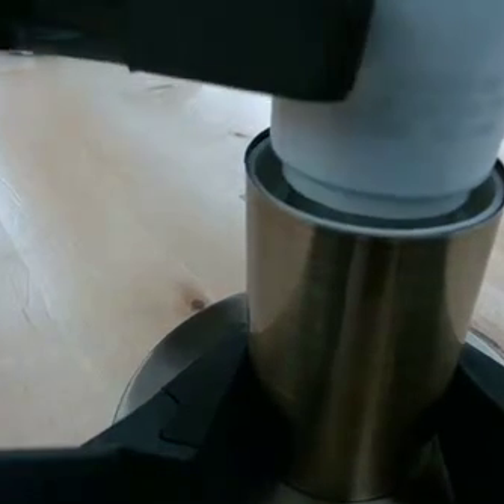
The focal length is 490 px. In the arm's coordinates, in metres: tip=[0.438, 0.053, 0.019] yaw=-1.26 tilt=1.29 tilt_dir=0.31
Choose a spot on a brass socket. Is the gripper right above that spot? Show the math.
Brass socket: at (367, 296)
Where the gripper would land: (340, 431)
Gap right in the picture ≈ -0.002 m
Gap up in the picture ≈ -0.028 m, ignoring height (the point only appears above the landing spot because of the viewpoint)
Picture right, in the arm's axes = (cos(yaw), sin(yaw)) = (cos(-1.26), sin(-1.26)) = (0.306, -0.952)
Picture up, in the arm's axes = (-sin(yaw), cos(yaw)) = (0.952, 0.306)
Move = gap right × picture right + gap up × picture up = -0.002 × (0.306, -0.952) + (-0.028) × (0.952, 0.306) = (-0.027, -0.007) m
Target = tip + move = (0.438, 0.053) + (-0.027, -0.007) = (0.411, 0.046) m
Distance to move = √((-0.027)² + (-0.007)²) = 0.028 m
Lined up (within 0.02 m)? 0.028 ≥ 0.02, so no
